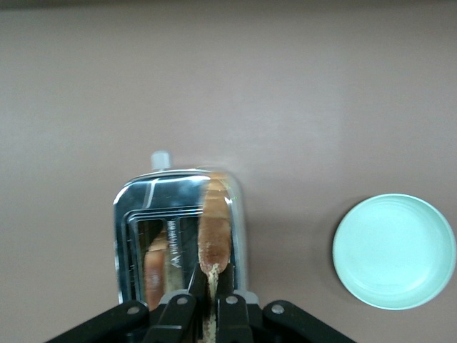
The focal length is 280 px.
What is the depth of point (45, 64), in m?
0.530
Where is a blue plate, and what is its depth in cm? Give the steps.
Pixel: (394, 243)
Edges: (394, 194), (394, 309)
Size in the image = 309 − 194 = 115 px
Actual size ≈ 19.9 cm
Distance = focal length × actual size ÷ size in the image = 280 × 19.9 ÷ 115 = 48.5 cm
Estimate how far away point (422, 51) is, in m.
0.472
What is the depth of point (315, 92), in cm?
49.0
